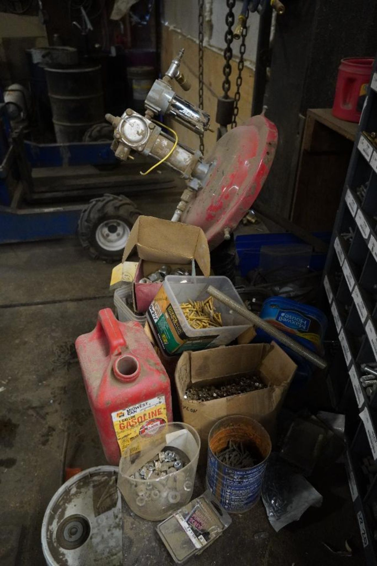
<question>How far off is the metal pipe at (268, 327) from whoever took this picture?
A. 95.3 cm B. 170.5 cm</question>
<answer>A. 95.3 cm</answer>
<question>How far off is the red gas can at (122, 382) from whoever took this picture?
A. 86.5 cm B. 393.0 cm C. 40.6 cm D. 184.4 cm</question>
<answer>A. 86.5 cm</answer>
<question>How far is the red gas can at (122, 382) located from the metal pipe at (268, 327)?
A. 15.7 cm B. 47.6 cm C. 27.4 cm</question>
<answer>C. 27.4 cm</answer>
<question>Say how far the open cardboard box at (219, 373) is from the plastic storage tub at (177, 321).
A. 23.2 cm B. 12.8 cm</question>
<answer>B. 12.8 cm</answer>
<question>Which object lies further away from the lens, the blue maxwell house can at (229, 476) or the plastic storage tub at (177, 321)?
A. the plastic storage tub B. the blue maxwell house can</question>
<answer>A. the plastic storage tub</answer>
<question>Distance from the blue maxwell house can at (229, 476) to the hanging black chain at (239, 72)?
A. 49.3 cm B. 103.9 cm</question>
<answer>B. 103.9 cm</answer>
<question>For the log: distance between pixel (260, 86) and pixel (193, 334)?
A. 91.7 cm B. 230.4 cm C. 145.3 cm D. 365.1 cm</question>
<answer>A. 91.7 cm</answer>
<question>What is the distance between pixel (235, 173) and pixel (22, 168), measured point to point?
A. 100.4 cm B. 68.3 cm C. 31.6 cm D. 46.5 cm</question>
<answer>A. 100.4 cm</answer>
